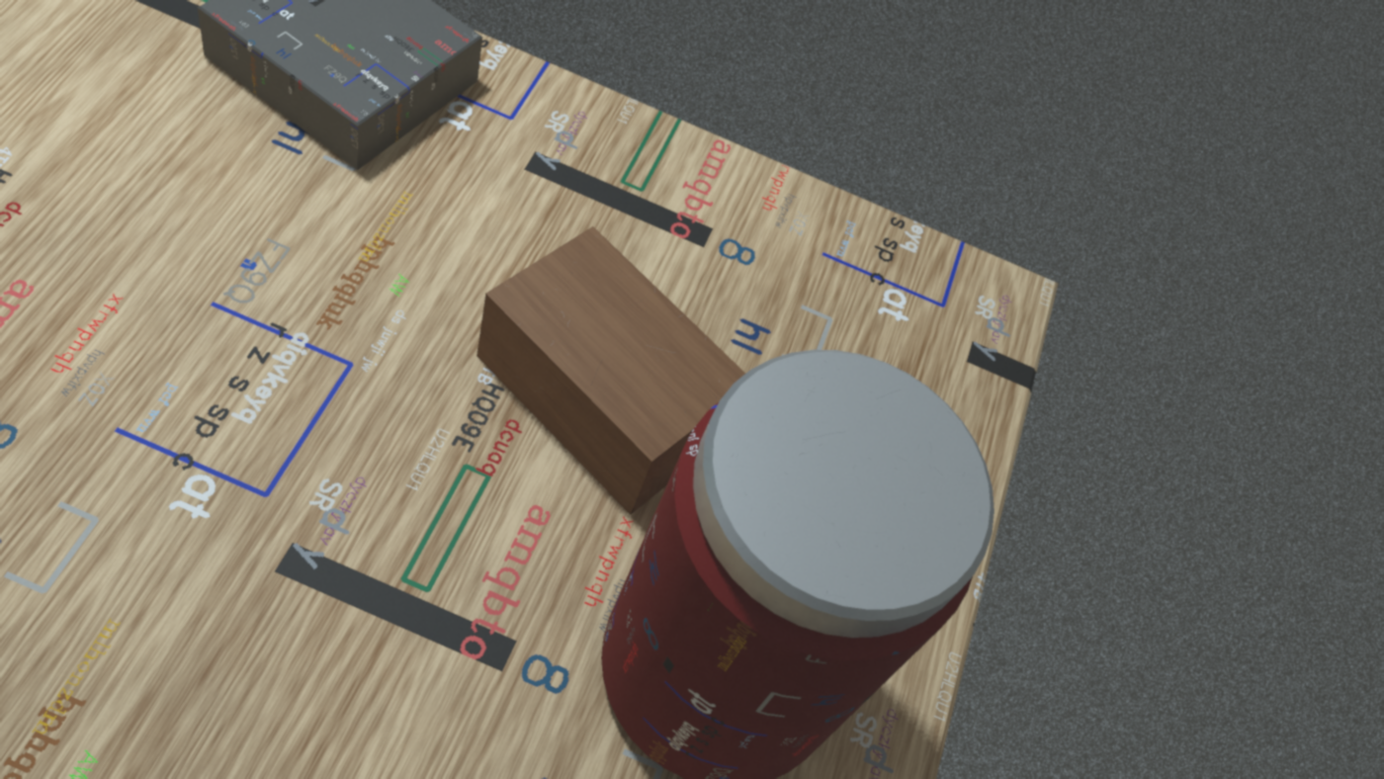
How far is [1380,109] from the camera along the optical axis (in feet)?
7.031

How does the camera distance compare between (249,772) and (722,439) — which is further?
(249,772)

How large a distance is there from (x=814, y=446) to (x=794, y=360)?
0.026m

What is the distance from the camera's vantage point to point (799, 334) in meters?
0.526

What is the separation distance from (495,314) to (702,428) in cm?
14.2

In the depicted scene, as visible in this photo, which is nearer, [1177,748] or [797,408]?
[797,408]

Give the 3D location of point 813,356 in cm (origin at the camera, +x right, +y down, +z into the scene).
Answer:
(3.2, -0.9, 33.9)

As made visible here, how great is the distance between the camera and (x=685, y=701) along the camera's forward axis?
1.210ft

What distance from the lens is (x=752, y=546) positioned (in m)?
0.305

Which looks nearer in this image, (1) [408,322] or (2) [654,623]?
(2) [654,623]

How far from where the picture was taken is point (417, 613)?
0.430 metres

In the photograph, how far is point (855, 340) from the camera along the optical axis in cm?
53.1

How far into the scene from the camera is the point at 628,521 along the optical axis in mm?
465

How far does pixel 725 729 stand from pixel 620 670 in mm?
47

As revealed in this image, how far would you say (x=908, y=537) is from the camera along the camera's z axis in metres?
0.316

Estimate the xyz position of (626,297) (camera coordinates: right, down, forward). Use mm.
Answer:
(-24, -34, 466)

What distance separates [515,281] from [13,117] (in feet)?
0.704
